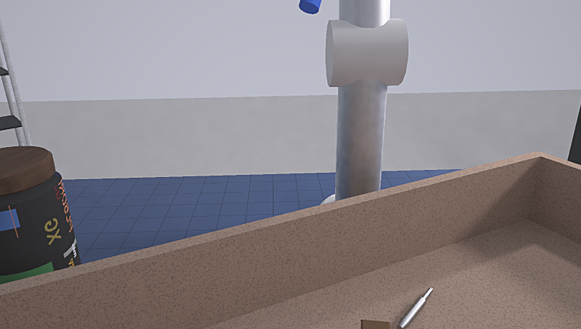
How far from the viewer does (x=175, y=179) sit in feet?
1.936

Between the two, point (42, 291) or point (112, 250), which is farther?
point (112, 250)

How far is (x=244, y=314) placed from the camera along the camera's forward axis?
0.339 metres

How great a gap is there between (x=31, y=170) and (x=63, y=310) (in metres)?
0.092

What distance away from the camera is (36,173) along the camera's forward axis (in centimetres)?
29.1

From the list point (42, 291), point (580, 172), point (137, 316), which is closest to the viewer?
point (42, 291)

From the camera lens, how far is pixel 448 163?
9.196 feet

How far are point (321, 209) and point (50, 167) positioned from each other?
0.199 m

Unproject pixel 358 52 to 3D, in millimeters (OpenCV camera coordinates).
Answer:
(55, -91, 354)

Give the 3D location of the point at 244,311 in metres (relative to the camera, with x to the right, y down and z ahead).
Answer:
(-0.035, 0.113, 0.338)

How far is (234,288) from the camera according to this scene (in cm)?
32.6

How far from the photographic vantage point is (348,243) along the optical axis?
0.364 m

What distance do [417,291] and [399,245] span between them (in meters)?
0.045

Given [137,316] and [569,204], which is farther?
[569,204]

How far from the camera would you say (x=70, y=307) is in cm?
27.3

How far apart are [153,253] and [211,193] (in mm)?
261

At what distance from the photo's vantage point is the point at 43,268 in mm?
305

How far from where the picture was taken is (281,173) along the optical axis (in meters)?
2.698

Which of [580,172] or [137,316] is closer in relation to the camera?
[137,316]

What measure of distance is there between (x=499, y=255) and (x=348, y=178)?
0.516ft

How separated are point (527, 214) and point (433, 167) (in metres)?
2.372

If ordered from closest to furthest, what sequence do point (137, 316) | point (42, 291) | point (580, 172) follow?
point (42, 291) < point (137, 316) < point (580, 172)

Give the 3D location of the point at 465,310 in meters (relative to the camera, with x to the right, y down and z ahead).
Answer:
(0.136, 0.113, 0.340)
